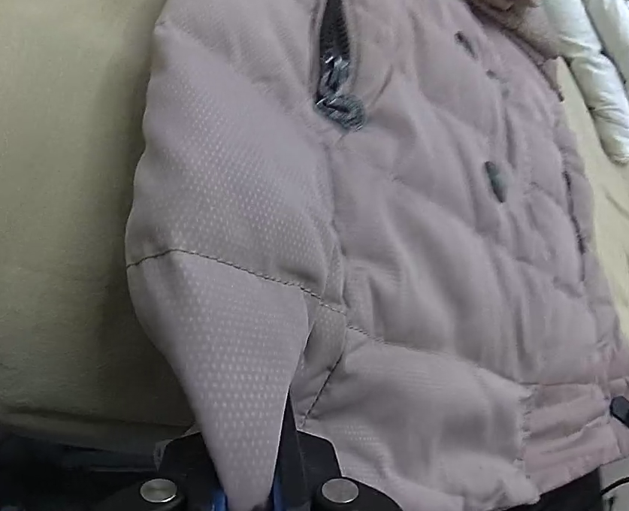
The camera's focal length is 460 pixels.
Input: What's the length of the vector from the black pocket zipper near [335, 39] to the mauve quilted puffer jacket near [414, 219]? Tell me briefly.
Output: About 8.4cm apart.
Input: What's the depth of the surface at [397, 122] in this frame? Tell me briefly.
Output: The depth is 19.5cm.
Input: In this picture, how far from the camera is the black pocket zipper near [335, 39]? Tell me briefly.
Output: Close to 18.8cm.
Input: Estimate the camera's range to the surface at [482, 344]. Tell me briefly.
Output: Somewhere near 20.5cm.
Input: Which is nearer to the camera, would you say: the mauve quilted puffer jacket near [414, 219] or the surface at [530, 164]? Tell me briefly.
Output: That would be the mauve quilted puffer jacket near [414, 219].
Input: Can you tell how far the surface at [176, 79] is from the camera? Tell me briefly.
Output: Looks like 11.9cm.
